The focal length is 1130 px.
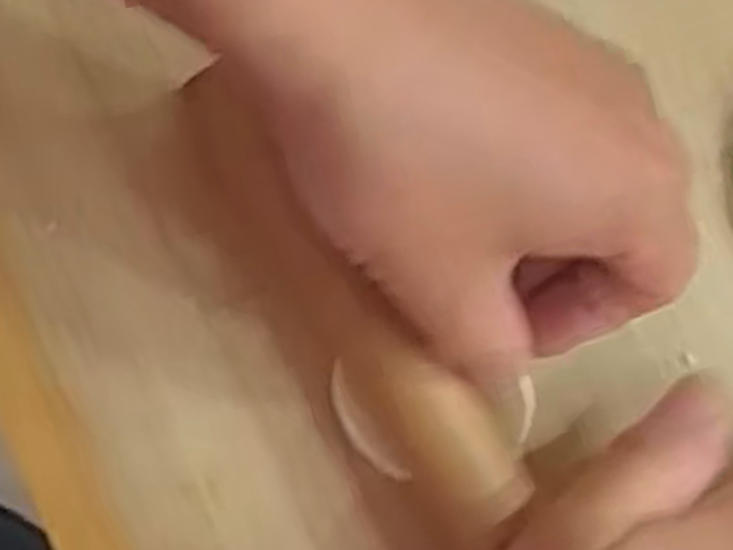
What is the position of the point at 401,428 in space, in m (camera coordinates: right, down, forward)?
(0.008, 0.040, 0.310)

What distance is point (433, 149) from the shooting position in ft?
0.773

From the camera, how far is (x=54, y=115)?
0.318 meters

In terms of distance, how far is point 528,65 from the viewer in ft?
0.790

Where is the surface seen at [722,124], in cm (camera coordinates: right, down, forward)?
(10.4, -4.6, 36.3)

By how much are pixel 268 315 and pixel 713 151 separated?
0.142 metres

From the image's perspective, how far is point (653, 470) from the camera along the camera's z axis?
0.978 feet

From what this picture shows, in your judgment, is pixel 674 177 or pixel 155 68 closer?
pixel 674 177

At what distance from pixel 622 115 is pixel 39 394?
0.550 feet

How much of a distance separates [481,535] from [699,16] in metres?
0.174

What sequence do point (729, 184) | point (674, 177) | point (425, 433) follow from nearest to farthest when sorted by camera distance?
1. point (674, 177)
2. point (425, 433)
3. point (729, 184)

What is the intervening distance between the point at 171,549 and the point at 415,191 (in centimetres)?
13.4

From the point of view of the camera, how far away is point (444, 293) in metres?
0.259

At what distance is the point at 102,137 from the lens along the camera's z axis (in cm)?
32.1

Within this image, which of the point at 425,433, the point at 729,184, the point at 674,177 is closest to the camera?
the point at 674,177

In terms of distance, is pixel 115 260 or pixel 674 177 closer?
pixel 674 177

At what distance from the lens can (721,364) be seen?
0.351 metres

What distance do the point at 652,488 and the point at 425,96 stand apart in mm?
120

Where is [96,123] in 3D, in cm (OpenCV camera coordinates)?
(-7.8, -4.4, 32.0)

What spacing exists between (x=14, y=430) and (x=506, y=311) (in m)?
0.136

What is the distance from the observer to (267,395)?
12.70 inches

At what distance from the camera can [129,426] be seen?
12.34 inches

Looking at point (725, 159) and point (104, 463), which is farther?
point (725, 159)
